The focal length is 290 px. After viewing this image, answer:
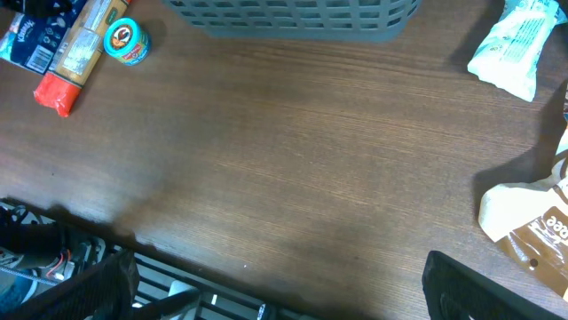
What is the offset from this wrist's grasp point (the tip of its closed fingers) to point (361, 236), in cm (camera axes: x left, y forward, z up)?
(-9.8, 25.6, -5.9)

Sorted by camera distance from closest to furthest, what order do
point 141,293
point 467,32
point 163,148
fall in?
point 467,32
point 141,293
point 163,148

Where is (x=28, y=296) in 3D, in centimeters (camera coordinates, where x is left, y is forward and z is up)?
(41.1, 46.6, -22.3)

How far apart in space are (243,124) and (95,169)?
0.280 metres

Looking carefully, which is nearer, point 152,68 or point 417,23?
point 417,23

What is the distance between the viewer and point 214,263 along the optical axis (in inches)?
15.62

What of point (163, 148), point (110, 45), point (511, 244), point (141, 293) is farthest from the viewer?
point (110, 45)

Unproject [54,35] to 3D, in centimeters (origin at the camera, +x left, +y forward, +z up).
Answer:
(44.1, 55.4, 24.1)

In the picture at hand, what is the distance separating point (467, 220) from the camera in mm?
323

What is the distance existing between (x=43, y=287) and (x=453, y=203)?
24.46 inches

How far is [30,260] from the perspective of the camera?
15.63 inches

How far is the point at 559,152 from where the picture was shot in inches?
11.60

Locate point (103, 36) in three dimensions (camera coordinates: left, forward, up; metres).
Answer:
(0.332, 0.533, 0.229)

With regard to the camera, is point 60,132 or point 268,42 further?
point 60,132

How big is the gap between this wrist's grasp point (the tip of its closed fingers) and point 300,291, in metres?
0.294

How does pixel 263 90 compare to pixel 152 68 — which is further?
pixel 152 68

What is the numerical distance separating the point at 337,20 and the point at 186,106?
0.265 metres

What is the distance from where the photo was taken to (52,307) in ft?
0.201

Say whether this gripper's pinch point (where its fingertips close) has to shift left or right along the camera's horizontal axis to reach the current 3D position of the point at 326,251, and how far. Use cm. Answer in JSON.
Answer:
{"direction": "right", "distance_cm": 5.6}

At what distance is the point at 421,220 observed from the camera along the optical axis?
0.336 meters

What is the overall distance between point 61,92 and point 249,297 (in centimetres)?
48.8

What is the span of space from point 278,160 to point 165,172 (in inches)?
7.26

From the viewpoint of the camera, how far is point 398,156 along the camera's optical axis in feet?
1.177

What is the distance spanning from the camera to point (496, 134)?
33.3cm

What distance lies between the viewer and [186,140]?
45.2cm

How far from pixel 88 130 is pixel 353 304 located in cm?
52.0

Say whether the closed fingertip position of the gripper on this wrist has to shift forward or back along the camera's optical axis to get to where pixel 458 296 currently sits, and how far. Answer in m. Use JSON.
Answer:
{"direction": "back", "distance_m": 0.018}
